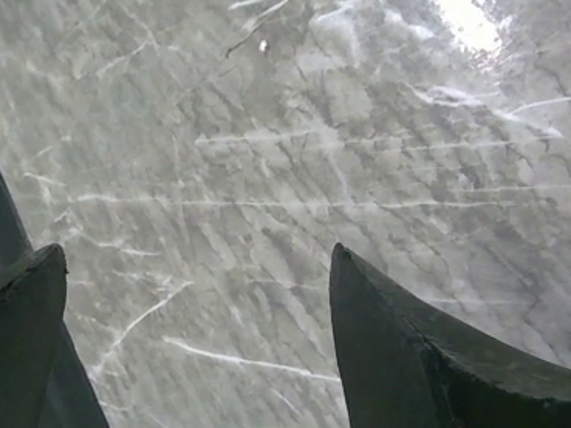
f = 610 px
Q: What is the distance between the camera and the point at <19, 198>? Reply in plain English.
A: Around 40cm.
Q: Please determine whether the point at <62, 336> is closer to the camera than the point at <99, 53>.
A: Nope
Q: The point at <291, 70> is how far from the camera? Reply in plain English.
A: About 23cm.
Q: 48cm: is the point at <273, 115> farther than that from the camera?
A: Nope
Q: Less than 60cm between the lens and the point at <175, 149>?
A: Yep
